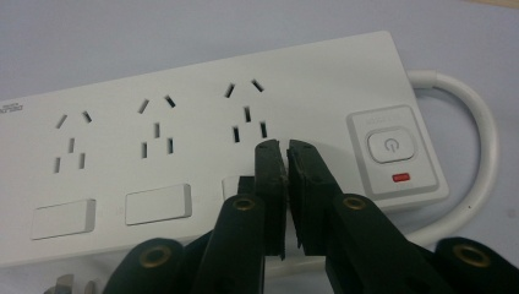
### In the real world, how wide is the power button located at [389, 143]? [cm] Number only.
1.8

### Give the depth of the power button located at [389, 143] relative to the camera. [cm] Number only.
11.0

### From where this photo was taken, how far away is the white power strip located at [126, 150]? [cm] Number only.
12.6

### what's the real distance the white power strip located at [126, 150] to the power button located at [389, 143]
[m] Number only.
0.118

